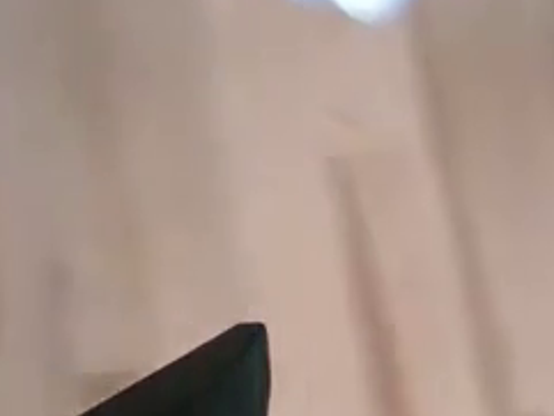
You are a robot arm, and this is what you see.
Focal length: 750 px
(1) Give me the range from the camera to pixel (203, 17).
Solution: 345 mm
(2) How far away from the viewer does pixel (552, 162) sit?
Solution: 273 mm
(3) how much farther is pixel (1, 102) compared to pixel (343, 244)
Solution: 81 mm
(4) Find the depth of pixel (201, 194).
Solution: 335 mm
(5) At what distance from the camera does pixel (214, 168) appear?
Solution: 334 mm
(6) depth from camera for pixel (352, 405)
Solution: 295 mm
